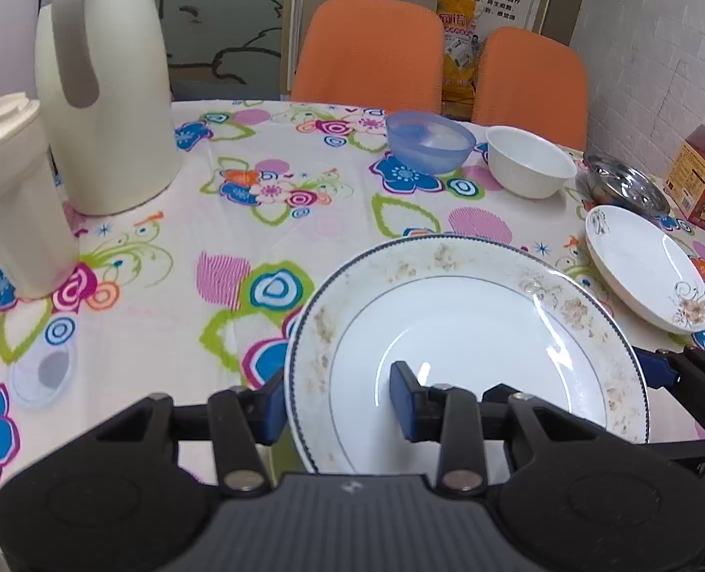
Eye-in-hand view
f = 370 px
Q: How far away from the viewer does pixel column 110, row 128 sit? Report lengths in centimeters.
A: about 23.7cm
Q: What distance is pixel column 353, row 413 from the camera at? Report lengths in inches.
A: about 5.8in
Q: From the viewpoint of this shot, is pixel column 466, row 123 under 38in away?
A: yes
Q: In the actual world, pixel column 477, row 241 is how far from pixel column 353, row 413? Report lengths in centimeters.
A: about 10.9cm
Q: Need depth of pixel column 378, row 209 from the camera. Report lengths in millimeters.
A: about 329mm
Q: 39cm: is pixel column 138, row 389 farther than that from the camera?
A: no
